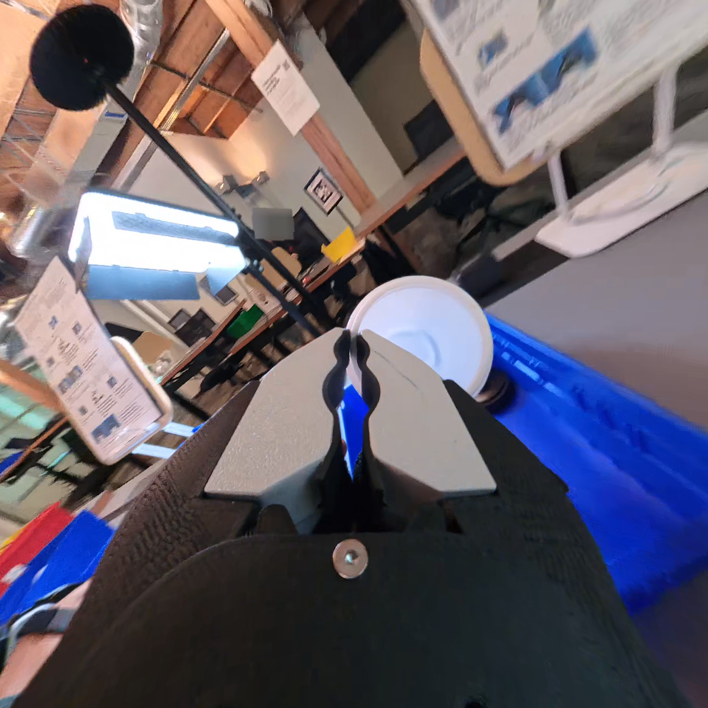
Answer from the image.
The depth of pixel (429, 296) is 5.4 in.
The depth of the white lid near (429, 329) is 5.7 in.
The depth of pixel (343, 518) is 11.3 in.
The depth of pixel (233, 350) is 84.0 in.
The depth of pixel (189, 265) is 29.5 in.
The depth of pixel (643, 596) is 6.8 in.
